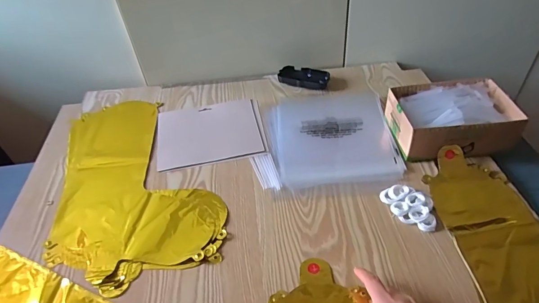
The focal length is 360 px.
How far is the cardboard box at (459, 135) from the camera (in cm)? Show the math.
Edge pixels: (388, 125), (525, 114)
True size ≈ 23.4 cm
Size in the image = √((525 - 388)² + (125 - 114)²) = 137 px
Distance = focal length × true size / size in the image = 360 × 23.4 / 137 = 61.5 cm
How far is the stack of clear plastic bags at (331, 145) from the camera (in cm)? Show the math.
Edge pixels: (272, 141), (395, 142)
True size ≈ 22.5 cm
Size in the image = √((395 - 272)² + (142 - 141)²) = 123 px
Distance = focal length × true size / size in the image = 360 × 22.5 / 123 = 65.9 cm
